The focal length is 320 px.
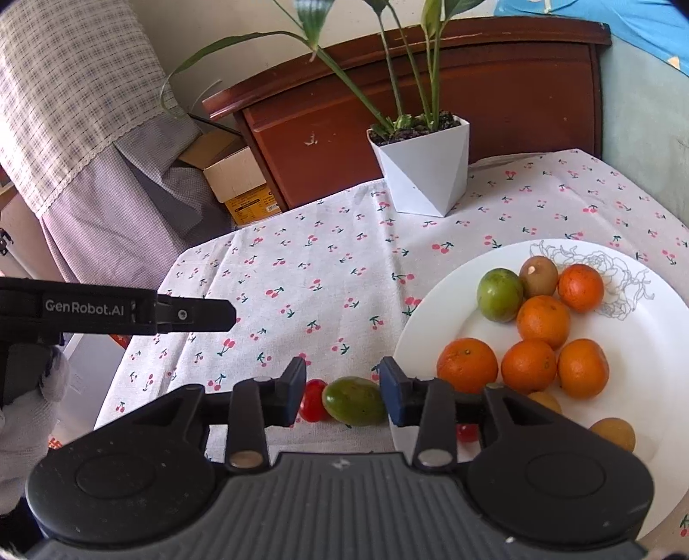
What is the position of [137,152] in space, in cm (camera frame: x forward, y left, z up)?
(40.6, 32.5, 22.0)

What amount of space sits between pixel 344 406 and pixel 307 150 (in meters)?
0.290

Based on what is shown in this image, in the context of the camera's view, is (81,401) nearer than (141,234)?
Yes

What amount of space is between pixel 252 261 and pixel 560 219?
0.310 meters

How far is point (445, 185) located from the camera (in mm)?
268

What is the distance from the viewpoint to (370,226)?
1.035ft

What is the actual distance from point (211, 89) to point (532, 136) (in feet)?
2.284

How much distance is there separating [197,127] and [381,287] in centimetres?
56.6

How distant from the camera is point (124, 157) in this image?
401 millimetres

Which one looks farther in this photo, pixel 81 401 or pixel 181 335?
pixel 81 401

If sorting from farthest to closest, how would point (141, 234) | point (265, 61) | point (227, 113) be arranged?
point (265, 61) → point (141, 234) → point (227, 113)

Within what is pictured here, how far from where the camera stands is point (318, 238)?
1.078 ft

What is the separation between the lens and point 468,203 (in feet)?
0.968

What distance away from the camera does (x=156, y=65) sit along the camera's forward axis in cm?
43.1

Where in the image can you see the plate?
[663,327]

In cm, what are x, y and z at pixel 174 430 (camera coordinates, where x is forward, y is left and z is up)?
(6.1, 3.8, -3.2)

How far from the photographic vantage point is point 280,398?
0.094 m

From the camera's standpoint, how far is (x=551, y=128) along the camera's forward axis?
292 mm
